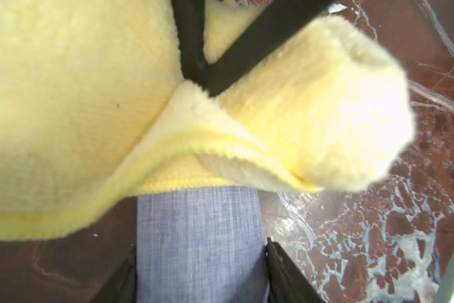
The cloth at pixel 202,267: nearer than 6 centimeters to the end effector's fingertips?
Yes.
